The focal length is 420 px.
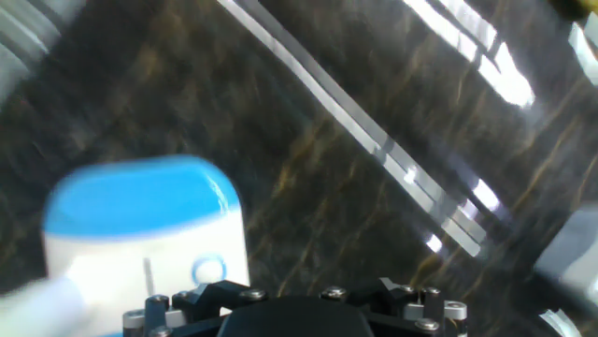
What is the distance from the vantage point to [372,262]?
0.372 meters

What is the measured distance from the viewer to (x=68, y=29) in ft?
1.139

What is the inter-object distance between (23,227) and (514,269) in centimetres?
42.6

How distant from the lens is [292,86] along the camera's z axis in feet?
1.176

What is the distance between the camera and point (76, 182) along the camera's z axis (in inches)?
13.25

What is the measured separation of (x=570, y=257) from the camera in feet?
1.145

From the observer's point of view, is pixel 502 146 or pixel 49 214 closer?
pixel 49 214

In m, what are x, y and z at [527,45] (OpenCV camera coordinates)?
(0.197, -0.104, 0.370)

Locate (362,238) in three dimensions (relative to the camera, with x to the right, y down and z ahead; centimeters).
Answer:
(5.3, 6.4, 37.0)

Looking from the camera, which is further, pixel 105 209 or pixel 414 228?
pixel 414 228

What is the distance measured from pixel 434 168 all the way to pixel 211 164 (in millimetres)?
193

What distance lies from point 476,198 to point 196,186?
0.242 meters

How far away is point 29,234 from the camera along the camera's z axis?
355mm

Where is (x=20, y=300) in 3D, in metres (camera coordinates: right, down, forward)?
(-0.184, 0.088, 0.275)

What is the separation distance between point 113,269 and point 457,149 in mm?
300

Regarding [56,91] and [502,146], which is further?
[502,146]

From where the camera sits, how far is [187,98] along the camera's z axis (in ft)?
1.168

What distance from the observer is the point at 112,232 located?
32.8 cm

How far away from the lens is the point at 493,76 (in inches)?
14.57

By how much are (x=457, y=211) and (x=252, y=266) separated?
0.186 m

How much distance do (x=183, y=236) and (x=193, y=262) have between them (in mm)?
22
